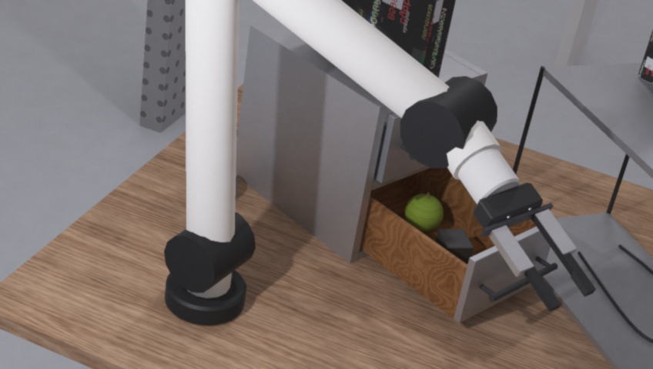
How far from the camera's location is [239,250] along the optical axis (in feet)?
5.437

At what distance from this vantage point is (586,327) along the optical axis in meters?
1.787

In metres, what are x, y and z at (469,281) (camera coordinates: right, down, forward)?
(0.214, 0.146, 1.697)

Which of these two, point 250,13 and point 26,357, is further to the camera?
point 250,13

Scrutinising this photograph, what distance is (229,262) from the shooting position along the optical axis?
1641 mm

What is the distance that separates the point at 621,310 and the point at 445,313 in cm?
29.1

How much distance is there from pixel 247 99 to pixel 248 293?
1.204ft

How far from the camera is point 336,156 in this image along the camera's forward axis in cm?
180.9

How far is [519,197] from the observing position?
1.415 metres

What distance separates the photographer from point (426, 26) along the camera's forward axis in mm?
1719

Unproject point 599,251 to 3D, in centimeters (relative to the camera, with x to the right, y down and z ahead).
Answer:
(47.5, 11.7, 197.4)

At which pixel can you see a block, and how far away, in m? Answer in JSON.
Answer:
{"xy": [456, 243], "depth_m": 1.845}

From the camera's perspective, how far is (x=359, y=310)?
1760mm

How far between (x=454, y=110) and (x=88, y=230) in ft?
2.307

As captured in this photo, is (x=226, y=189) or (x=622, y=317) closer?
(x=226, y=189)

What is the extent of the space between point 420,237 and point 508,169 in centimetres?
35.9

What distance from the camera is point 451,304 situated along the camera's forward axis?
1.742m

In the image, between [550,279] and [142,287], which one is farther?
[550,279]
